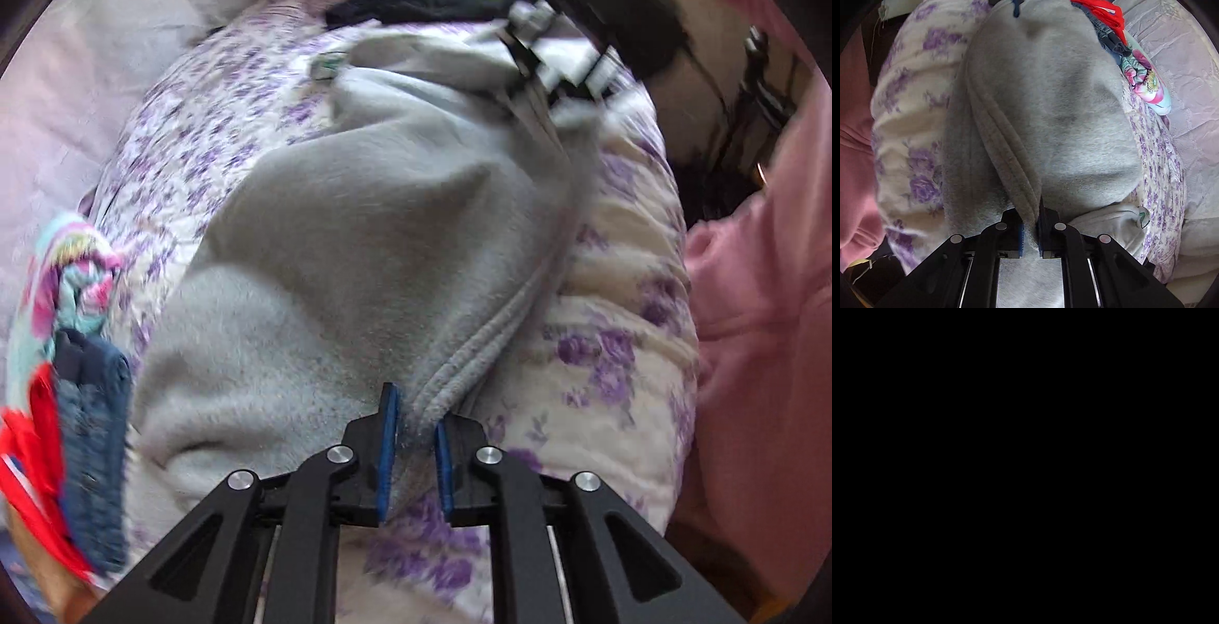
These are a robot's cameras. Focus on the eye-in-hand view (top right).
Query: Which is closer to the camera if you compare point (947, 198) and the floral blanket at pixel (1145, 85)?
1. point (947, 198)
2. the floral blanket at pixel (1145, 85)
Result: 1
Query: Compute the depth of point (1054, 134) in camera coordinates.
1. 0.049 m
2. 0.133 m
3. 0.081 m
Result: 2
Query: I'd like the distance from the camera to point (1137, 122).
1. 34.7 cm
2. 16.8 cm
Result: 1
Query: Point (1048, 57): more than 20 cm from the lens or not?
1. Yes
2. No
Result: 2
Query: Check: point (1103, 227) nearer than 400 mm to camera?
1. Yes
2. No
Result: 1
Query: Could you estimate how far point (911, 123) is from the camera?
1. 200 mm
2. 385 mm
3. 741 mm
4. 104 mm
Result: 4
